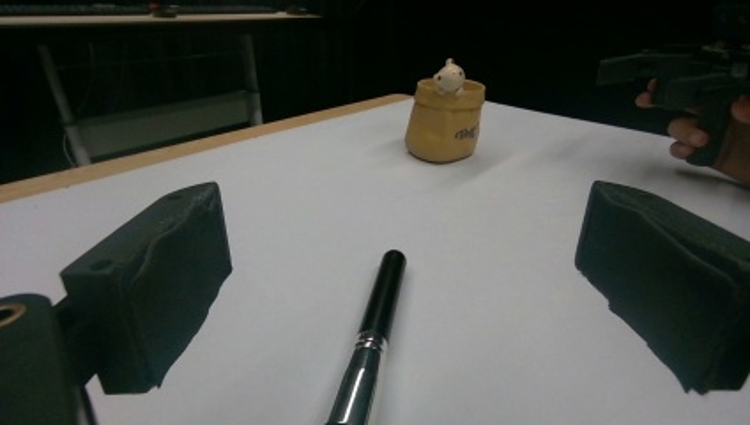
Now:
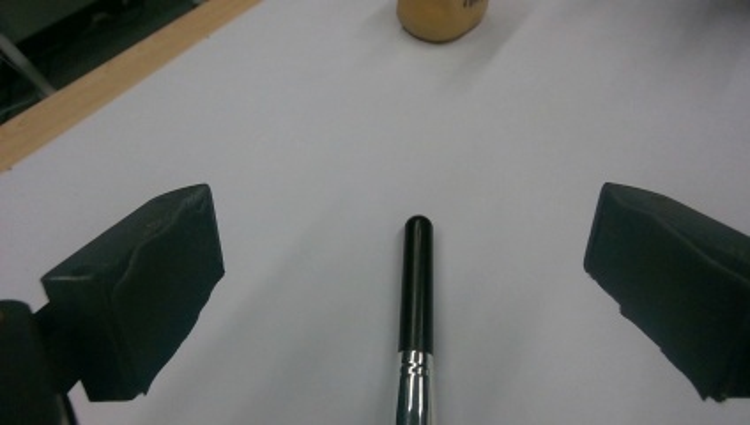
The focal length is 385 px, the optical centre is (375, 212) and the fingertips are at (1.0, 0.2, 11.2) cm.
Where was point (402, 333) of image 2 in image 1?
[364, 322]
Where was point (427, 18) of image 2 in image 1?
[426, 143]
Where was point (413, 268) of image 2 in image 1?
[384, 279]
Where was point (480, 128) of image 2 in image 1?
[460, 213]
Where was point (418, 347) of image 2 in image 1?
[374, 329]
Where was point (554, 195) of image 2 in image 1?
[519, 258]
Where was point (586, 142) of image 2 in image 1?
[551, 229]
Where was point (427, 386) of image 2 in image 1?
[376, 360]
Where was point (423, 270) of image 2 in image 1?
[392, 282]
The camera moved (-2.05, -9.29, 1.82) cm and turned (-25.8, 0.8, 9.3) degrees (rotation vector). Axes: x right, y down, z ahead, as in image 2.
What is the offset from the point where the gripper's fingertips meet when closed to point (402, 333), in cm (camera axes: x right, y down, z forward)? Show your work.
In image 1: (364, 322)
Lens distortion: small
With the camera's turn undone = (364, 322) rotated by (25.8, -0.8, -9.3) degrees = (362, 147)
Parallax in y = 147 - 333 = -186 px
Pixels from centre = 147 - 212 = -65 px
Depth = (focal length * move down - pixels from centre * move ahead) / parallax = (385 * (-9.29) - (-65) * 1.82) / (-186) = (-3576.65 - (-118.3)) / (-186) = -3458.35 / (-186) = 18.6 cm
Right of the camera = (x - centre x) * depth / focal length = (402 - 375) * 18.6 / 385 = 1.3 cm
Down from the camera = (y - centre y) * depth / focal length = (333 - 212) * 18.6 / 385 = 5.8 cm
Offset = (right, down, depth) - fingertips = (1.3, 5.8, 18.6) - (1.0, 0.2, 11.2) = (0.3, 5.6, 7.4) cm
Would the fingertips close on that exact spot? no
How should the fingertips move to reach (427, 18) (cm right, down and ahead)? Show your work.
In image 1: (426, 143)
Lens distortion: small
With the camera's turn undone = (426, 143) rotated by (25.8, -0.8, -9.3) degrees = (400, -76)
Parallax in y = -76 - 18 = -94 px
Pixels from centre = -76 - 212 = -288 px
Depth = (focal length * move down - pixels from centre * move ahead) / parallax = (385 * (-9.29) - (-288) * 1.82) / (-94) = (-3576.65 - (-524.16)) / (-94) = -3052.49 / (-94) = 32.5 cm
Right of the camera = (x - centre x) * depth / focal length = (427 - 375) * 32.5 / 385 = 4.4 cm
Down from the camera = (y - centre y) * depth / focal length = (18 - 212) * 32.5 / 385 = -16.4 cm
Offset = (right, down, depth) - fingertips = (4.4, -16.4, 32.5) - (1.0, 0.2, 11.2) = (3.4, -16.6, 21.3) cm
Would the fingertips close on that exact spot? no
